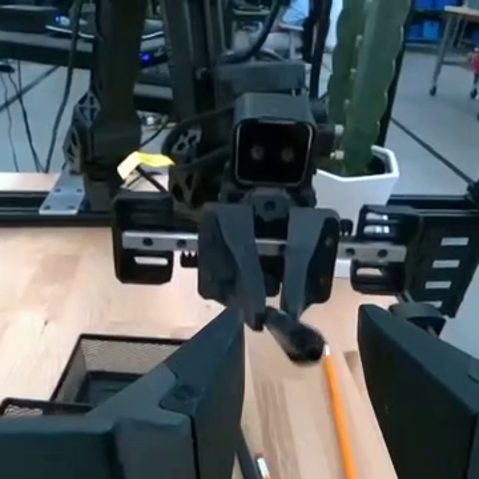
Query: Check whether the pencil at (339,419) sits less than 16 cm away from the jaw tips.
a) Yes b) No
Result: b
